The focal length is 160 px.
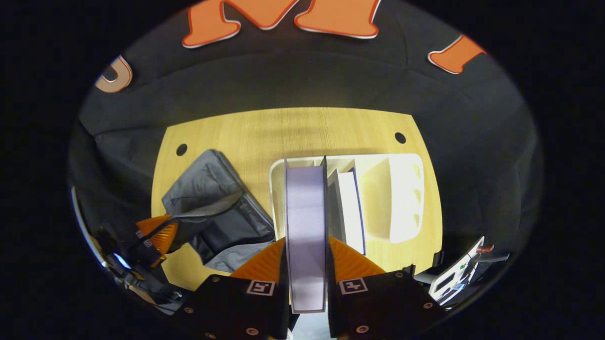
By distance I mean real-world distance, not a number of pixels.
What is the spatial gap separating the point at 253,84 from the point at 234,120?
8.35 inches

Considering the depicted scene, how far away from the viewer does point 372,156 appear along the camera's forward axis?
0.315 metres

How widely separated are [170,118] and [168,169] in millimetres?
249

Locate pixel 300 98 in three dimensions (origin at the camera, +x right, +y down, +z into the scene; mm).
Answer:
(-8, -284, 512)

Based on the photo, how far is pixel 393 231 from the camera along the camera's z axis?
29.7cm

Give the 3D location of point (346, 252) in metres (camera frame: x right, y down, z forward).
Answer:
(0.035, 0.074, 0.108)

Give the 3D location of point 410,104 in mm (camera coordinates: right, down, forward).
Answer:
(445, -309, 494)

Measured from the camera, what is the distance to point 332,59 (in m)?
0.292

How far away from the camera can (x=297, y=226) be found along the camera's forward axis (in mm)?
131

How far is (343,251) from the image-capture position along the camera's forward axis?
11.1 centimetres

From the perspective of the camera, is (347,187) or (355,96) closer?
(347,187)

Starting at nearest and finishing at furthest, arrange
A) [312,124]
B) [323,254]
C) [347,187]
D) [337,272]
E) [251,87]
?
[337,272]
[323,254]
[347,187]
[251,87]
[312,124]

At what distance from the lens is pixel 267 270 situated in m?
0.084

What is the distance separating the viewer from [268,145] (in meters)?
0.523

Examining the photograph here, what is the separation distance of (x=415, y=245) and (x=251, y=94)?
0.834 metres

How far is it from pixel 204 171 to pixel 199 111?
11.65 inches

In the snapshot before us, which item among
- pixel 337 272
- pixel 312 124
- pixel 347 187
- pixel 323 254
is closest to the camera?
pixel 337 272

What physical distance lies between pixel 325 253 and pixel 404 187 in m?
0.295

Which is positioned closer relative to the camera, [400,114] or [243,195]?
[243,195]

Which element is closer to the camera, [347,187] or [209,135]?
[347,187]

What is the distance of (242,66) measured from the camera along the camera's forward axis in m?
0.302

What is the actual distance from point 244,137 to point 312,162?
1.090 ft

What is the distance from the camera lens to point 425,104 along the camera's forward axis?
45.8 cm
